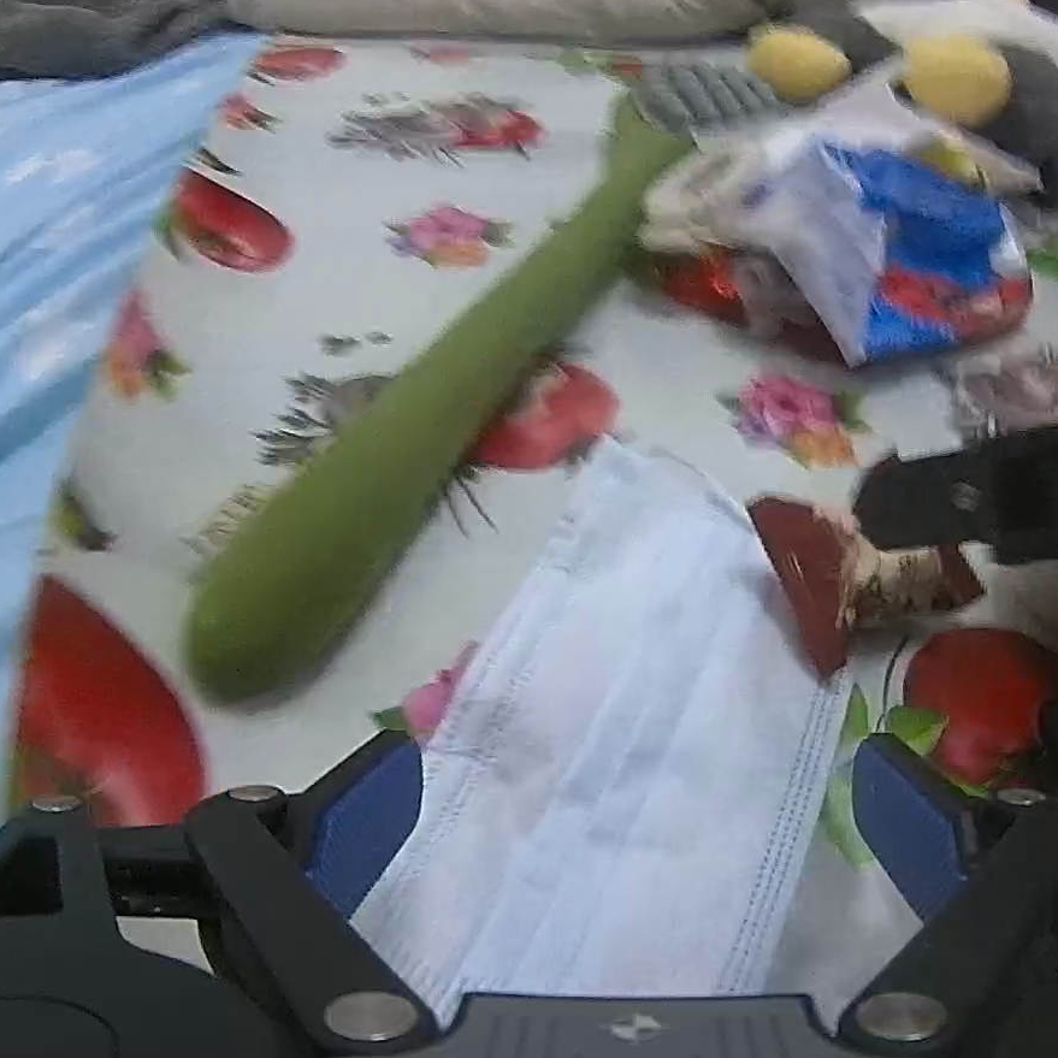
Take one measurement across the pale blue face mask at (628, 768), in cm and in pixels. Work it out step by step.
True size ≈ 9.6 cm
Opposite edges: (453, 696), (811, 843)
Size in the image = √((811 − 453)² + (843 − 696)²) = 387 px
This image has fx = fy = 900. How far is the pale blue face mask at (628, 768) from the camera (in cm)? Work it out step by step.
Depth = focal length × true size ÷ size in the image = 900 × 9.6 ÷ 387 = 22.3 cm
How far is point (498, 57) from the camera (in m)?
0.557
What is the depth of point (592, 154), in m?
0.463
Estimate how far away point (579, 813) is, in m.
0.206
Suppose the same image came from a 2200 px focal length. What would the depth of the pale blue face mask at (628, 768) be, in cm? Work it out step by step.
Depth = focal length × true size ÷ size in the image = 2200 × 9.6 ÷ 387 = 54.6 cm
